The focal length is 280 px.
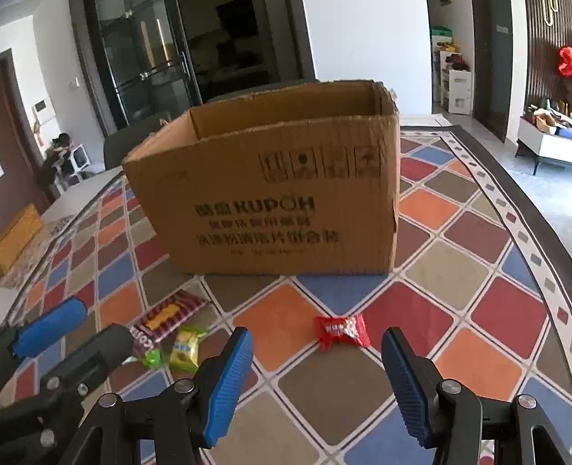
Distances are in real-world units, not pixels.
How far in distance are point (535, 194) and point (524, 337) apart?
1.991 m

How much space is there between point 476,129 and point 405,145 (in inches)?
108.40

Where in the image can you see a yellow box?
(15, 240)

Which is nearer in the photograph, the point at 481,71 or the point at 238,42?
the point at 481,71

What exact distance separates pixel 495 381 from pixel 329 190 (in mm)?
190

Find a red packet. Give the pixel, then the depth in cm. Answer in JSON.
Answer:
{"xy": [341, 330], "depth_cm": 19.3}

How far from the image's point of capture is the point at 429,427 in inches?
2.11

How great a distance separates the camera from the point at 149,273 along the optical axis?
32.4cm

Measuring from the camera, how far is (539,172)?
1522mm

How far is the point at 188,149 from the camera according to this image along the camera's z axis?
189 mm

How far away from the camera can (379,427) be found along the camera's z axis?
14.1cm

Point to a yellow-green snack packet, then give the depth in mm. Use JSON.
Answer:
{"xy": [185, 349], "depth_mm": 209}

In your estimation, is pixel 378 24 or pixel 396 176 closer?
pixel 396 176

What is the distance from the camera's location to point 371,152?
0.165 m

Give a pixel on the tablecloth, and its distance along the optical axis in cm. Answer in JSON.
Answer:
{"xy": [448, 263], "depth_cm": 23.4}

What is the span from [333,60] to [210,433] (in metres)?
1.452

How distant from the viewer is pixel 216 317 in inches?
9.71

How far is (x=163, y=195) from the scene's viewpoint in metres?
0.225

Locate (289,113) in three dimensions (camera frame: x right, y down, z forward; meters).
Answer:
(0.001, -0.136, 0.296)

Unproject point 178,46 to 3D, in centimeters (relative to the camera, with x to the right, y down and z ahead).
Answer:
(-67.1, -111.4, 129.9)

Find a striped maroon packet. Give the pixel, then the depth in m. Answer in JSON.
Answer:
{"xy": [170, 315], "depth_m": 0.235}

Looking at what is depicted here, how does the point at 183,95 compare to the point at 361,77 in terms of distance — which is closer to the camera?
the point at 361,77
